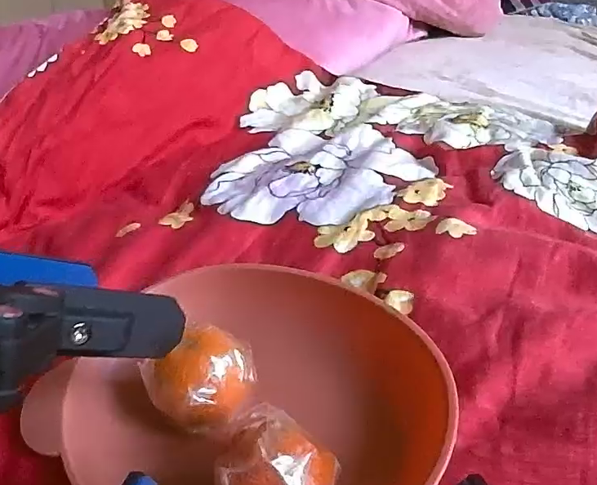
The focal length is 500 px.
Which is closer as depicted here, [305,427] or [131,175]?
[305,427]

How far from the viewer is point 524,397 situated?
0.17 meters

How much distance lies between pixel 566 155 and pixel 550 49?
2.320 ft

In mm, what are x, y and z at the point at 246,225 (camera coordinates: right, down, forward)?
(-30, -10, 292)

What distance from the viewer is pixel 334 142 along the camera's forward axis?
38.2 cm

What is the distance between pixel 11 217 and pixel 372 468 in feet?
1.15

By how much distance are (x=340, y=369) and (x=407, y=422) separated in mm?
39

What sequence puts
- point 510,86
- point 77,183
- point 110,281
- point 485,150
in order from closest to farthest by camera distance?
point 110,281 → point 485,150 → point 77,183 → point 510,86

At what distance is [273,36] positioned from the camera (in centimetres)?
51.0

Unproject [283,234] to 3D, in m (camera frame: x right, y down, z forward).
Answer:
(-0.008, -0.004, 0.284)

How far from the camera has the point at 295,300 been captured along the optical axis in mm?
222

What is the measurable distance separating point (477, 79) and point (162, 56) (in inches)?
16.17

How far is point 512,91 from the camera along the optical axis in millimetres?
579

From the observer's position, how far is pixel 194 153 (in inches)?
16.60

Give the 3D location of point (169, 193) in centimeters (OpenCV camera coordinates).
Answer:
(-9.6, -4.0, 37.1)

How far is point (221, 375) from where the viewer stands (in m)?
0.17

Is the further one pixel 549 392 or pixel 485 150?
pixel 485 150

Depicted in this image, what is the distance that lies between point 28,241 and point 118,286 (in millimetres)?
143

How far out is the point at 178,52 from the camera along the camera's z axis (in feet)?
1.44

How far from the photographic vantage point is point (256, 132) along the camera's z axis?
0.45 metres

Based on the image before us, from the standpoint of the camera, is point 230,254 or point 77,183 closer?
point 230,254

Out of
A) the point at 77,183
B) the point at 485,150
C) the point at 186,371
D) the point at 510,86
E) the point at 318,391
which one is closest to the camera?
the point at 186,371

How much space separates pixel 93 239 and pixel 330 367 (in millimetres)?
187
